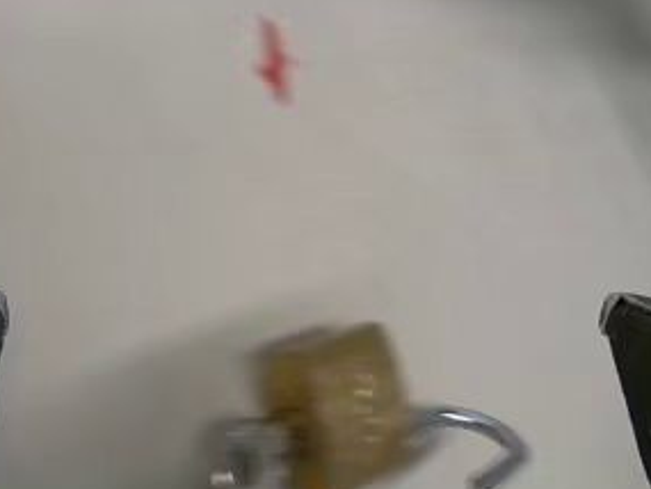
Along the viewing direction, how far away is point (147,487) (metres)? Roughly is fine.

0.11 m

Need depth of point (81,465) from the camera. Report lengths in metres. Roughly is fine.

0.10 m

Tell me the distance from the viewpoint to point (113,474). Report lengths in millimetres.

106 mm

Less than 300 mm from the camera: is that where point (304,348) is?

Yes

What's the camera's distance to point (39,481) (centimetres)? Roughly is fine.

10 cm

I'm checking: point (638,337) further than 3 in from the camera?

Yes

